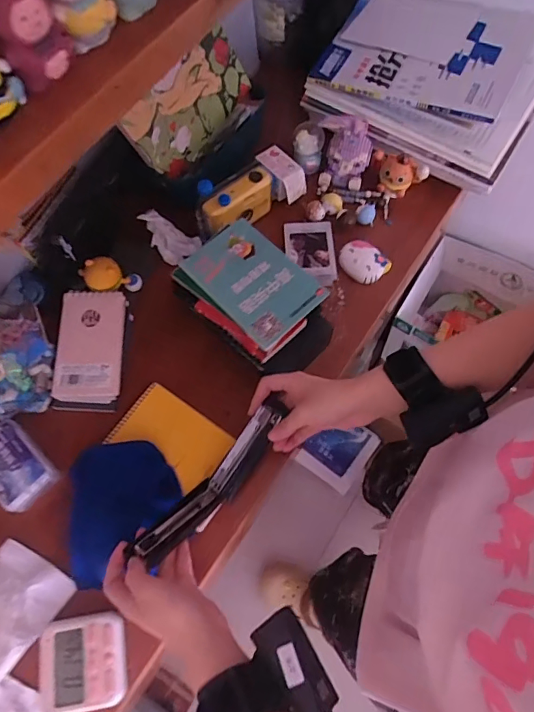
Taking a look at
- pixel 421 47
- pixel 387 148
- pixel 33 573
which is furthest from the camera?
pixel 421 47

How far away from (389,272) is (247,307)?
0.739 ft

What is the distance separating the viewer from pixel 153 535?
45.4cm

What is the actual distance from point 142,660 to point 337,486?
2.892 feet

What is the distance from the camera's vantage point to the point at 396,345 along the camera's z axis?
99.5 cm

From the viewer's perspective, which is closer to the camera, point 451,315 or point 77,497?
point 77,497

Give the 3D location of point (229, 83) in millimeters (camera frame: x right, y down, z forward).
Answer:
(-53, -383, 660)

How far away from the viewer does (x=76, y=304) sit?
58.3cm

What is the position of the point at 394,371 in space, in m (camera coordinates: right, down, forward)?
(0.118, 0.015, 0.435)

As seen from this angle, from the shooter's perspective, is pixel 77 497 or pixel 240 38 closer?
pixel 77 497

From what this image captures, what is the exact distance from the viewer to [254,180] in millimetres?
612

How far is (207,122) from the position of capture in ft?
2.139

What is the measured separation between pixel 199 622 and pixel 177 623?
0.72 inches

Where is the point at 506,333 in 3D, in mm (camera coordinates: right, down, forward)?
(208, -19, 407)

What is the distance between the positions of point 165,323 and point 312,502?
962mm

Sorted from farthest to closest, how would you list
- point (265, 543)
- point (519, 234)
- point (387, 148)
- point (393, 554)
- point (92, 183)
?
point (265, 543)
point (519, 234)
point (387, 148)
point (92, 183)
point (393, 554)

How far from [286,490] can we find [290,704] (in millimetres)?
1102

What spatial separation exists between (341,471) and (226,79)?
958mm

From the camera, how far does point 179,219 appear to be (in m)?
0.657

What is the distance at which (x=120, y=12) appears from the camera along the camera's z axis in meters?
0.290

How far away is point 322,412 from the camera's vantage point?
46.7cm

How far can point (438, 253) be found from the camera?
1.062 meters

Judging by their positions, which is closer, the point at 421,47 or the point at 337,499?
the point at 421,47
